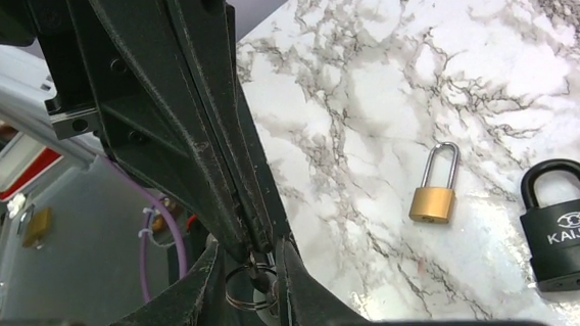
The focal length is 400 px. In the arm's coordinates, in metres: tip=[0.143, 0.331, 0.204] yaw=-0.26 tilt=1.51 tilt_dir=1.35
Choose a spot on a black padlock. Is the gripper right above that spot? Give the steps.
Black padlock: pixel (558, 230)
Spot straight below the gripper: (252, 252)
Error right in the picture ≈ 0.112 m
Error up in the picture ≈ 0.053 m
Picture right, in the arm's axes = (cos(yaw), sin(yaw)) = (cos(-0.26), sin(-0.26)) = (0.966, -0.257)
Picture up, in the arm's axes = (-sin(yaw), cos(yaw)) = (0.257, 0.966)
Move = error right · picture right + error up · picture up = 0.112 · (0.966, -0.257) + 0.053 · (0.257, 0.966) = (0.122, 0.022) m
Target = tip + move = (0.143, 0.331) + (0.122, 0.022) = (0.265, 0.353) m
Length of the move = √(0.122² + 0.022²) = 0.124 m
Lined up (within 0.02 m)? 0.124 ≥ 0.02, so no
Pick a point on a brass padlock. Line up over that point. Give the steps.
Brass padlock: pixel (433, 201)
Spot straight below the gripper: (252, 252)
Error right in the picture ≈ 0.047 m
Error up in the picture ≈ 0.106 m
Picture right, in the arm's axes = (cos(yaw), sin(yaw)) = (cos(-0.26), sin(-0.26)) = (0.966, -0.257)
Picture up, in the arm's axes = (-sin(yaw), cos(yaw)) = (0.257, 0.966)
Move = error right · picture right + error up · picture up = 0.047 · (0.966, -0.257) + 0.106 · (0.257, 0.966) = (0.073, 0.090) m
Target = tip + move = (0.143, 0.331) + (0.073, 0.090) = (0.216, 0.421) m
Length of the move = √(0.073² + 0.090²) = 0.116 m
Already lined up (within 0.02 m)? 0.116 ≥ 0.02, so no
